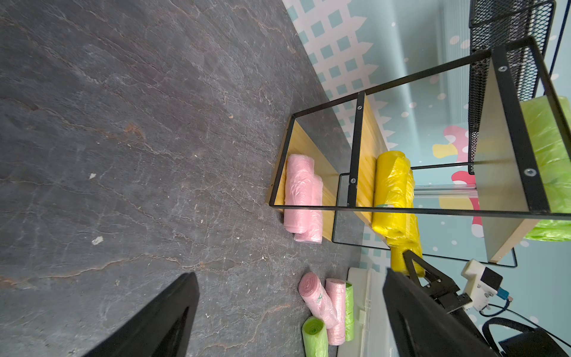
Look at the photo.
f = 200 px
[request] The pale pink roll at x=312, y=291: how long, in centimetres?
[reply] around 13.7 cm
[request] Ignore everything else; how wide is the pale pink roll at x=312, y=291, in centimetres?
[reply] around 4.9 cm
